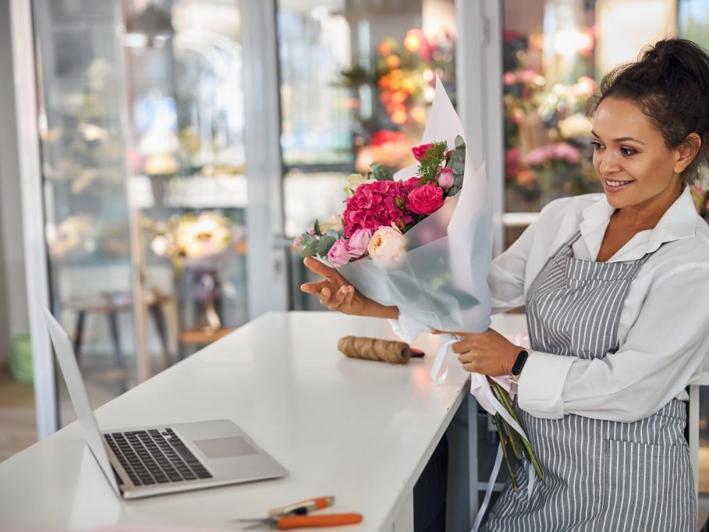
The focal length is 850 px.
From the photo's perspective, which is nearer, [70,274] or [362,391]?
[362,391]

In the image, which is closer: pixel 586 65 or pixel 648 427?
pixel 648 427

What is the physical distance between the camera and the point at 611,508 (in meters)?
1.67

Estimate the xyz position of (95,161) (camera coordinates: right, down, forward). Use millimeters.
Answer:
(-1266, -509, 4176)

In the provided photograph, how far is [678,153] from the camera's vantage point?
1.68 metres

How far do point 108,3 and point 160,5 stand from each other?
0.32m

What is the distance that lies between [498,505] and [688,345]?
0.57m

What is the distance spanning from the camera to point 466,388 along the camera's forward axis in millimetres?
1903

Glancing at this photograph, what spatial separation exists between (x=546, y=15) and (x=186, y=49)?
1.66m

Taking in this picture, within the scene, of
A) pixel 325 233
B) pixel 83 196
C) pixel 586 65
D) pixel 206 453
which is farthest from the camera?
pixel 83 196

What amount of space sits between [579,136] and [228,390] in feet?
6.52

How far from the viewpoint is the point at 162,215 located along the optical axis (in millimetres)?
4068

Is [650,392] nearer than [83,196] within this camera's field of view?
Yes

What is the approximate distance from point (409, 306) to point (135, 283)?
2.73 metres

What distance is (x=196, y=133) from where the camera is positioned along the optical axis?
12.7 feet

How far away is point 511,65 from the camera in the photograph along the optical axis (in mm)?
3252

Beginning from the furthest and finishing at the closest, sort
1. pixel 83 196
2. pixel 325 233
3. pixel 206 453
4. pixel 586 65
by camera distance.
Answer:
pixel 83 196
pixel 586 65
pixel 325 233
pixel 206 453

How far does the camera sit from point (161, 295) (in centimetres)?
412

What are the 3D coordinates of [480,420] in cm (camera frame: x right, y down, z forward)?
(34, 42, 232)

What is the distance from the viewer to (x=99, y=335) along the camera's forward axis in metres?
4.42

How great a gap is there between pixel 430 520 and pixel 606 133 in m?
0.95

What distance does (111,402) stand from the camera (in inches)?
68.9

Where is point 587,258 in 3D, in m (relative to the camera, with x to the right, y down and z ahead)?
(0.50, -0.02, 1.82)
